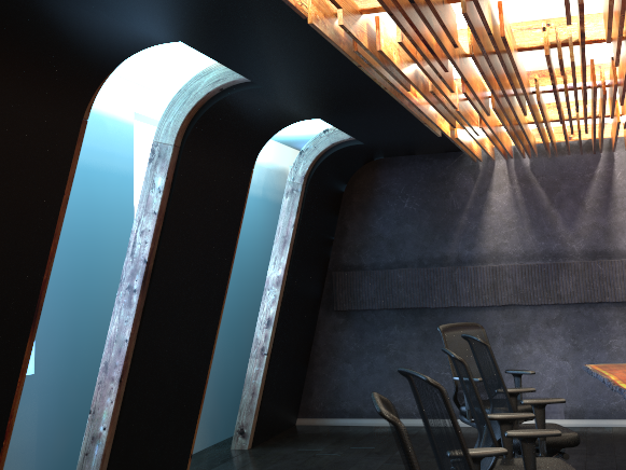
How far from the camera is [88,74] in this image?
17.6ft

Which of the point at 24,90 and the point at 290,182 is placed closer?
the point at 24,90

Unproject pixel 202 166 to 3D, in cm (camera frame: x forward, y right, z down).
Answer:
(739, -87, -53)

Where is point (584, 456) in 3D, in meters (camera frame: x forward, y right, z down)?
(9.13, 2.44, 1.95)

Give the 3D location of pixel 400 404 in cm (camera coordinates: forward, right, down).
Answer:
(1138, 99, 190)

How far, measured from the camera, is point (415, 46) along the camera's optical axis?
5.29m

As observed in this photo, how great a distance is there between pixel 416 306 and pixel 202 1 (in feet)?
23.6

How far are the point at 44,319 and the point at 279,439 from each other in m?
4.06

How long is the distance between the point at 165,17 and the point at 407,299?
6993mm

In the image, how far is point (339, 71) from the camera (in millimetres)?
6422

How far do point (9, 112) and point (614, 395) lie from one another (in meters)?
7.95

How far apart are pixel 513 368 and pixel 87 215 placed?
5.36 meters

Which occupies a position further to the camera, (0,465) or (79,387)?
(79,387)

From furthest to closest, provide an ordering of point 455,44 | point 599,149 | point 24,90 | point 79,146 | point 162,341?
point 599,149 → point 162,341 → point 79,146 → point 455,44 → point 24,90

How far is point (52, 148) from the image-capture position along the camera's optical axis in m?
5.33

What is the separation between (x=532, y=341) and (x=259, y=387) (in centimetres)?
315

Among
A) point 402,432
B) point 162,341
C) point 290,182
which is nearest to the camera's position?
point 402,432

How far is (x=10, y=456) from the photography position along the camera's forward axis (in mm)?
6907

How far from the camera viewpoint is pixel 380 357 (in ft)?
37.6

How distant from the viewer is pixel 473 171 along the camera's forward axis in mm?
11217

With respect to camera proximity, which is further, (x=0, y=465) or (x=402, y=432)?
(x=0, y=465)

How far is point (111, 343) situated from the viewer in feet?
22.8

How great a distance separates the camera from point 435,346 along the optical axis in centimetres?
1128
